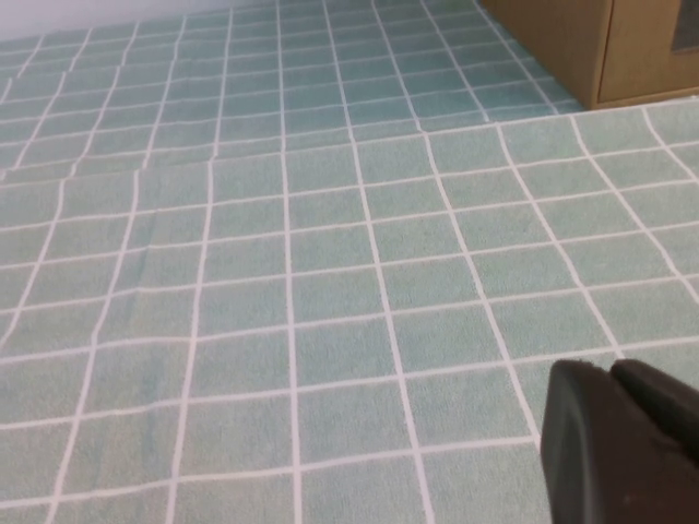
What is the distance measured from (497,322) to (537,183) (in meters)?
0.118

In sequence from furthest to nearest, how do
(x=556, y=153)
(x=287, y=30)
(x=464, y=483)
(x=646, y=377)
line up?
(x=287, y=30) > (x=556, y=153) > (x=464, y=483) > (x=646, y=377)

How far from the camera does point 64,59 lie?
0.607 meters

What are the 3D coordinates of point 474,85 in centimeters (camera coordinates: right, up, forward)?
(9.8, 13.7, 49.3)

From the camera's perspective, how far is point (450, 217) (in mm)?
371

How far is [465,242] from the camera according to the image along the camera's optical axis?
1.160ft

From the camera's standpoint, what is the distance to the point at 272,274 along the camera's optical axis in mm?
350

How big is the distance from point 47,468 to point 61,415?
0.088 feet

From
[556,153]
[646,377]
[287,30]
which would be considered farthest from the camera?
[287,30]

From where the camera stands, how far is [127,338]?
32.4 centimetres

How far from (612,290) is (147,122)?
34.8cm

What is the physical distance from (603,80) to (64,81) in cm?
43.0

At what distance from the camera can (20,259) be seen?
38.1 cm

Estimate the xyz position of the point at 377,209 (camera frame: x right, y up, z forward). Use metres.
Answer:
(0.020, 0.036, 0.385)

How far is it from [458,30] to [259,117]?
8.18 inches

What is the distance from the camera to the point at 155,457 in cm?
27.0

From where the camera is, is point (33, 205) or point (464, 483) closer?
point (464, 483)

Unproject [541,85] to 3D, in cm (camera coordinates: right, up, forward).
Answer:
(14.3, 13.4, 48.1)

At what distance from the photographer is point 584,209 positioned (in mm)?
367

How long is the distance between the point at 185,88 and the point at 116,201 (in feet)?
0.516

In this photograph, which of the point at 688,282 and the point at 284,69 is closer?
the point at 688,282

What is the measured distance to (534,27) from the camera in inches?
20.42

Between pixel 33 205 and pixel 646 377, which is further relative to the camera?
pixel 33 205
